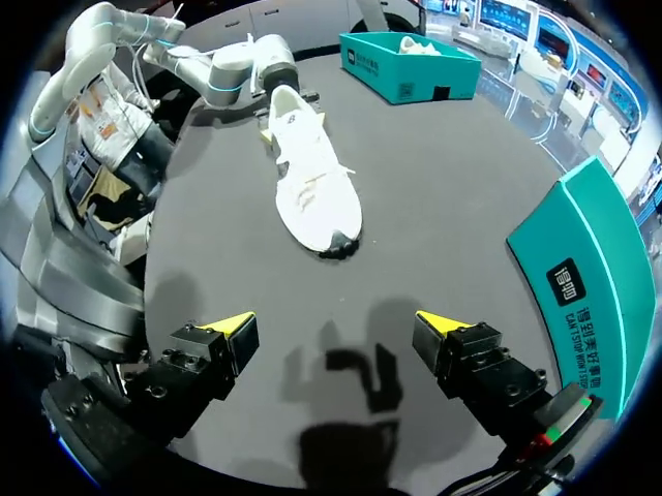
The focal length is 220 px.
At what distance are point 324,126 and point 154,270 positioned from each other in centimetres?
45.6

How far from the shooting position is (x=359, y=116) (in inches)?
17.24

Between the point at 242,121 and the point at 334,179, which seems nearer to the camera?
the point at 334,179

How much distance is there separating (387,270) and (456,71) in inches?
21.84

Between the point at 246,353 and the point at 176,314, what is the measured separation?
0.274 meters

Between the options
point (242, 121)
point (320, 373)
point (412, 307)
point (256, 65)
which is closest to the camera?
point (320, 373)

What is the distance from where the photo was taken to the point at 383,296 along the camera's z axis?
0.833ft

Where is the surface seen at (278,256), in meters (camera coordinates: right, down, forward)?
(-0.076, 0.025, 0.296)

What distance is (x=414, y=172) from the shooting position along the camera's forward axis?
340 mm

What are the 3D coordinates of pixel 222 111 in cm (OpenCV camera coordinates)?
(-36.7, -42.4, 57.1)

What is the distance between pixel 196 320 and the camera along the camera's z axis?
0.261 metres

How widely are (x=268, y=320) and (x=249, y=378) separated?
0.274ft

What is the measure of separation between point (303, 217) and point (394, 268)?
130 mm

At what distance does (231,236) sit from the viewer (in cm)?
32.2

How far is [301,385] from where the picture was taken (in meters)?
0.213

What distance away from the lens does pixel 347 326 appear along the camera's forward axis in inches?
9.55

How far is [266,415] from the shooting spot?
0.640 feet

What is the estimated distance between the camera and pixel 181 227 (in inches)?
13.69

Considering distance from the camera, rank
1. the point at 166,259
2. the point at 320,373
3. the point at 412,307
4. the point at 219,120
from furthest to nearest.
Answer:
the point at 219,120, the point at 166,259, the point at 412,307, the point at 320,373

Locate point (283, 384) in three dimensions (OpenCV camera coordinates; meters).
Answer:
(-0.059, 0.175, 0.215)

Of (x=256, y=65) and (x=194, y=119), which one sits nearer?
(x=256, y=65)

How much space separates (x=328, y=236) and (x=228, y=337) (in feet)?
0.593

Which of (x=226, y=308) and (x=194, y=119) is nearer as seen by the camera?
(x=226, y=308)
